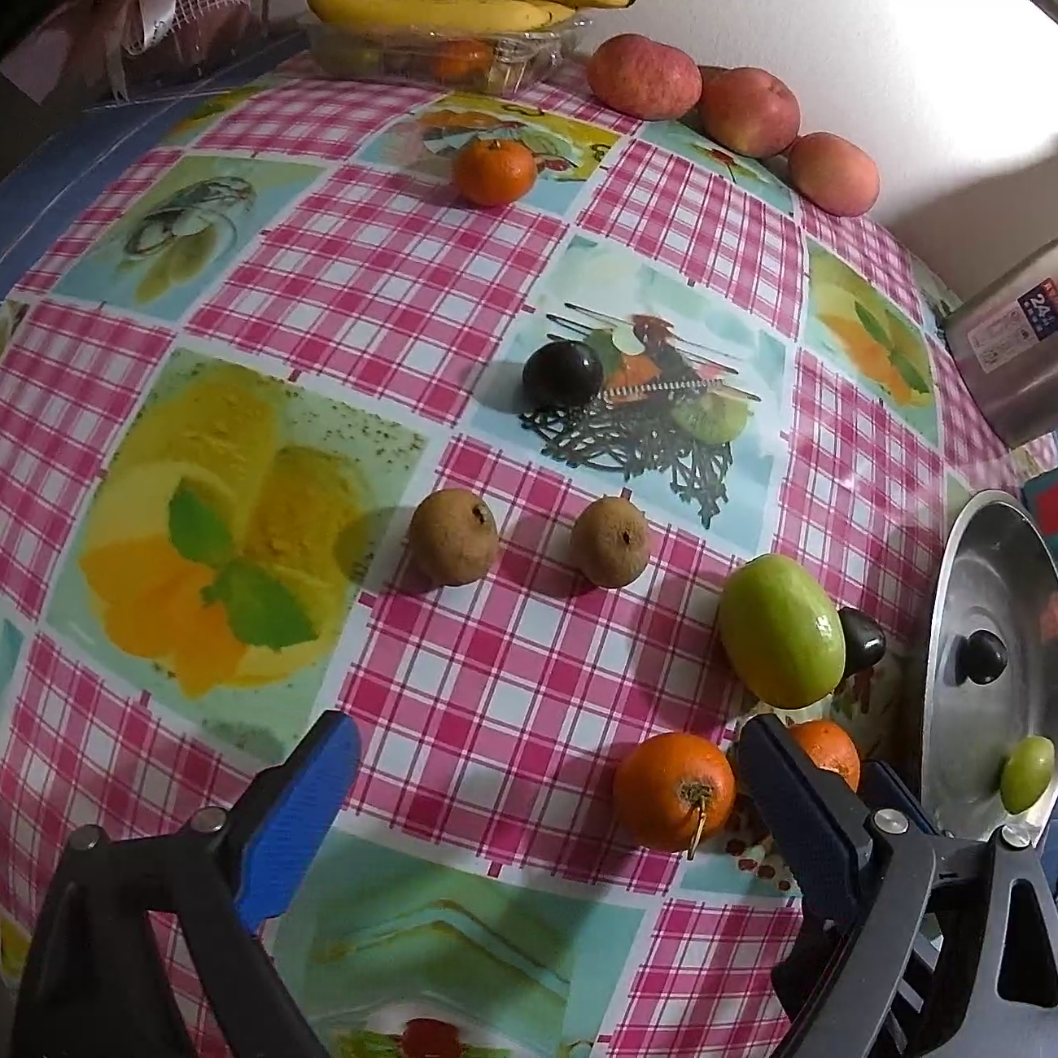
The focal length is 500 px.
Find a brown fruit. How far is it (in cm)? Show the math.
Pixel: (454, 531)
Endpoints: (435, 493), (470, 582)
Size in pixels = √((470 − 435)² + (582 − 493)²) = 96 px
Real size ≈ 2.6 cm
Depth = focal length × real size ÷ size in pixels = 500 × 2.6 ÷ 96 = 13.5 cm
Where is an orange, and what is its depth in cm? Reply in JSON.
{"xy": [490, 170], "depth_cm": 16.0}
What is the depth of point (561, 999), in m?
0.124
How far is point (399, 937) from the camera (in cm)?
12.0
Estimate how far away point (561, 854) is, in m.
0.139
